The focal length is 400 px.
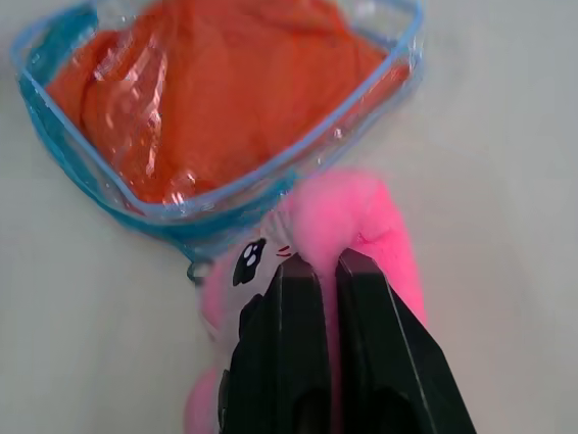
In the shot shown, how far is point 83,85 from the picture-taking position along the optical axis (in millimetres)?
242

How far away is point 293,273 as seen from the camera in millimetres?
77

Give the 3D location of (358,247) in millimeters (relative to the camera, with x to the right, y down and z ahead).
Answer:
(17, 7, 97)

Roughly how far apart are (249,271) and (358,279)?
4.1cm

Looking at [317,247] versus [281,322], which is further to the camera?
[317,247]

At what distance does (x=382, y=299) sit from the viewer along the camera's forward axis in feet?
0.226

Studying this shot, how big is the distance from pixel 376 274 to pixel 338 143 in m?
0.139

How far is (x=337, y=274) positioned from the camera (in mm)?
80

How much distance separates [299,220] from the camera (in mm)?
97

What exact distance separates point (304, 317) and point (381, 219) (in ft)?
0.152

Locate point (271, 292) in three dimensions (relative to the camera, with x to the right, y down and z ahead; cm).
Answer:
(-0.3, 1.4, 7.4)

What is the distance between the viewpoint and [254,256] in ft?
0.348

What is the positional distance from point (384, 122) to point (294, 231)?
13.8cm

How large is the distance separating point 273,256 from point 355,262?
1.01 inches

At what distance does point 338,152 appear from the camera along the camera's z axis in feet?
0.674

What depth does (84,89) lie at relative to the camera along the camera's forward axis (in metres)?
0.241

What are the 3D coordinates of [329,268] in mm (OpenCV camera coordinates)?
(8, 11, 83)

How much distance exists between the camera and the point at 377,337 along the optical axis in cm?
6.2
